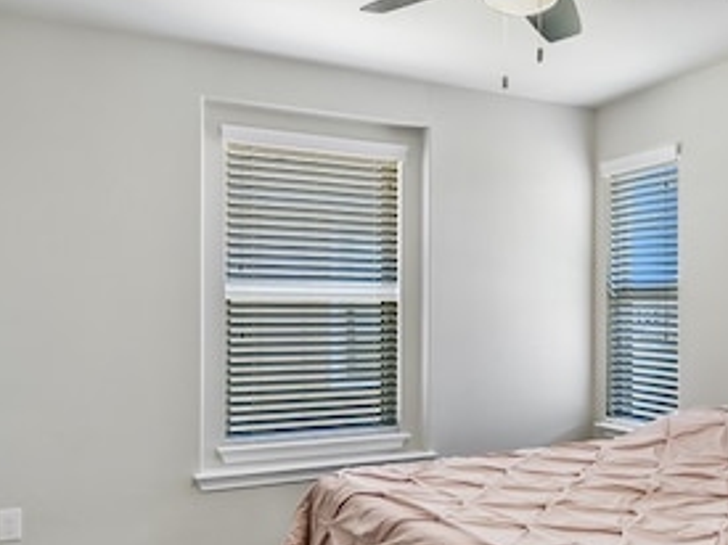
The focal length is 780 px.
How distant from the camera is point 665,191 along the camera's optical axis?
405 centimetres

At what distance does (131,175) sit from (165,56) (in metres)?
0.56

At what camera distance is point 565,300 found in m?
4.44

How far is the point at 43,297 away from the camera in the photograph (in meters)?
3.52

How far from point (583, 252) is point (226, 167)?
2.07 m

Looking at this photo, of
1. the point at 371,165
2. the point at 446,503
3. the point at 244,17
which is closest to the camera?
the point at 446,503

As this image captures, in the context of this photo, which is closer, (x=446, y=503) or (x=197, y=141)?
(x=446, y=503)

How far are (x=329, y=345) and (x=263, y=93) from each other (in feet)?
4.13

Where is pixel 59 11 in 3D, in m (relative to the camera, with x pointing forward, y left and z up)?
(3.47, 1.17, 1.03)

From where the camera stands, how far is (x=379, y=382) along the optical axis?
414 centimetres

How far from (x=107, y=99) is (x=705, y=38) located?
103 inches

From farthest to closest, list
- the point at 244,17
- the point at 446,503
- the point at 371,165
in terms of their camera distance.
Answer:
1. the point at 371,165
2. the point at 244,17
3. the point at 446,503

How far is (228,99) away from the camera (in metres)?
3.83

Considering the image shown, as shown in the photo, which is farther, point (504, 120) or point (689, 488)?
point (504, 120)

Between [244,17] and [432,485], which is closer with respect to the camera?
[432,485]

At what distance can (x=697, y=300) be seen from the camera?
3.69 metres

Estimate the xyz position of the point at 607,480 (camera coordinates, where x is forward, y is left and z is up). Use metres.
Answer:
(2.64, -0.87, -0.74)

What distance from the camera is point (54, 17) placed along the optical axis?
3.53 metres

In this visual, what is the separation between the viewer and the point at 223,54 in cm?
383

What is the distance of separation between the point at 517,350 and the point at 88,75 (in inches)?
97.0

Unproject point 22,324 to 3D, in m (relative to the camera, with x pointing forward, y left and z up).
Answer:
(3.48, 1.35, -0.22)

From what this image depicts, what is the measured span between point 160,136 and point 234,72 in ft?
1.51

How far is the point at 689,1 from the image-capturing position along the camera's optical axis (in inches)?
115
